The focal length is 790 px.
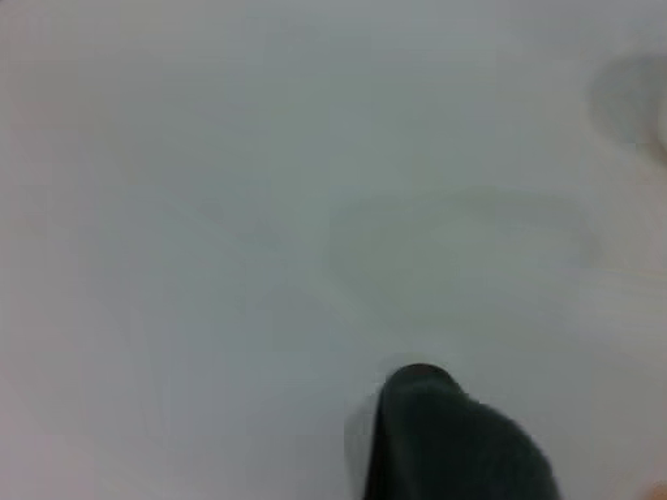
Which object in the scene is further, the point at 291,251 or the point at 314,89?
the point at 314,89

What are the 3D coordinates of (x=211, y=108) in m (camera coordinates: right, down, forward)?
(-0.051, -0.059, 0.334)

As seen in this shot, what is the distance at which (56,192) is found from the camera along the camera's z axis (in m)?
0.30

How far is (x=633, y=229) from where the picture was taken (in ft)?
1.00

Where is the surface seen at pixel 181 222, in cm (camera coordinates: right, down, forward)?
(-5.7, -1.0, 29.7)

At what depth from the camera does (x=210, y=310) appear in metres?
0.28

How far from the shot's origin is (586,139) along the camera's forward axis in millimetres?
334

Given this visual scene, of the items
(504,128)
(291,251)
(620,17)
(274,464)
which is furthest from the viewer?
(620,17)

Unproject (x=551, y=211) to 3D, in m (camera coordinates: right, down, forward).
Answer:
(0.085, -0.015, 0.310)

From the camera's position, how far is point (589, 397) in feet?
0.86

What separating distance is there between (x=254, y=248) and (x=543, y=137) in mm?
133

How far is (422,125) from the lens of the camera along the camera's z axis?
1.098ft

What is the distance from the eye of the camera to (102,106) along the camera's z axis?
33.1 centimetres

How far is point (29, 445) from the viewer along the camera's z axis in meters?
0.24

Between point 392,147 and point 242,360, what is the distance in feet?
0.37

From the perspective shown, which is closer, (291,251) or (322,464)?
(322,464)

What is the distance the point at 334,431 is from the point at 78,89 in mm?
186

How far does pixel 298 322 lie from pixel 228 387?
34mm

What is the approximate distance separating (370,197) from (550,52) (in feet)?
0.41

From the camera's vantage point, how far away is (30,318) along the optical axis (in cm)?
26.9

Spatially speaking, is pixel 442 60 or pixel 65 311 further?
pixel 442 60

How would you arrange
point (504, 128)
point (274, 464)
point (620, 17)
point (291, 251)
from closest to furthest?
point (274, 464) < point (291, 251) < point (504, 128) < point (620, 17)

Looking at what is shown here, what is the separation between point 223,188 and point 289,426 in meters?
0.10
